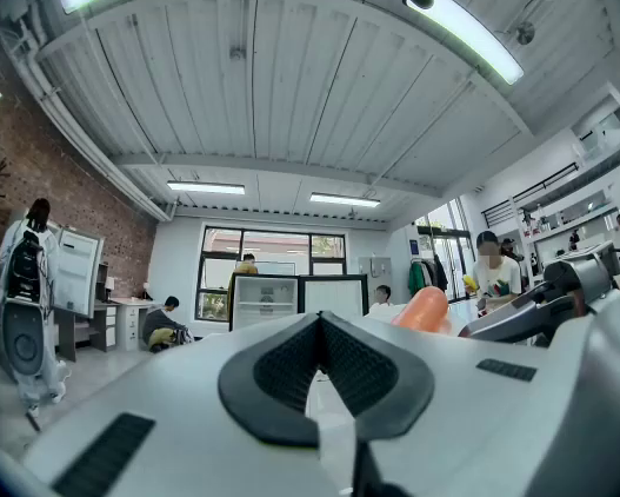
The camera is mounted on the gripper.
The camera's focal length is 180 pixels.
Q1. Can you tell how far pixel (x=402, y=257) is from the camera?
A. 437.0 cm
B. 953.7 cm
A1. A. 437.0 cm

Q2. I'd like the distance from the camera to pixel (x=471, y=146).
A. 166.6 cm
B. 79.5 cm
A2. A. 166.6 cm

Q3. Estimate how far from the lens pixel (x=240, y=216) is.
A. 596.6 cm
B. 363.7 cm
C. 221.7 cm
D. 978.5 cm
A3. B. 363.7 cm

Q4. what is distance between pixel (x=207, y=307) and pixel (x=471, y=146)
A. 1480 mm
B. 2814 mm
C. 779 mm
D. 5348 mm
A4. D. 5348 mm

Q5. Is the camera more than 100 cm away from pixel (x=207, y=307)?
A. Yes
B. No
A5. A. Yes

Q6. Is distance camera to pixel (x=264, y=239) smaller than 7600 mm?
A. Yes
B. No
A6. A. Yes

